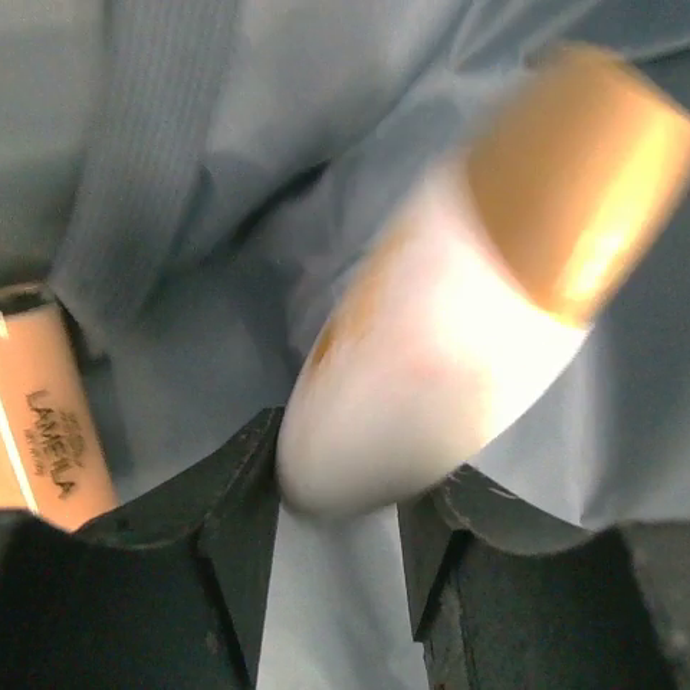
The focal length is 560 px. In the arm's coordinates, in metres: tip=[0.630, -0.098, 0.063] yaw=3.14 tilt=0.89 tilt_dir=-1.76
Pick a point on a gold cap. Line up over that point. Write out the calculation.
Gold cap: at (580, 173)
Spot straight below the gripper: (336, 422)
Error right in the picture ≈ 0.009 m
Error up in the picture ≈ 0.040 m
Picture right, in the arm's axes = (cos(yaw), sin(yaw)) = (cos(3.14), sin(3.14)) = (-1.000, 0.002)
Picture up, in the arm's axes = (-sin(yaw), cos(yaw)) = (-0.002, -1.000)
Move = error right × picture right + error up × picture up = 0.009 × (-1.000, 0.002) + 0.040 × (-0.002, -1.000) = (-0.009, -0.040) m
New position = tip + move = (0.630, -0.098) + (-0.009, -0.040) = (0.621, -0.138) m
Distance to move = √((-0.009)² + (-0.040)²) = 0.041 m
Lined up already (within 0.02 m)? 0.041 ≥ 0.02, so no
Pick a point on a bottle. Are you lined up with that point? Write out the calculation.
Bottle: at (429, 360)
Spot straight below the gripper: (336, 422)
Error right in the picture ≈ -0.003 m
Error up in the picture ≈ 0.017 m
Picture right, in the arm's axes = (cos(yaw), sin(yaw)) = (cos(3.14), sin(3.14)) = (-1.000, 0.002)
Picture up, in the arm's axes = (-sin(yaw), cos(yaw)) = (-0.002, -1.000)
Move = error right × picture right + error up × picture up = -0.003 × (-1.000, 0.002) + 0.017 × (-0.002, -1.000) = (0.003, -0.017) m
New position = tip + move = (0.630, -0.098) + (0.003, -0.017) = (0.633, -0.115) m
Distance to move = √(0.003² + (-0.017)²) = 0.017 m
Lined up (within 0.02 m)? 0.017 < 0.02, so yes
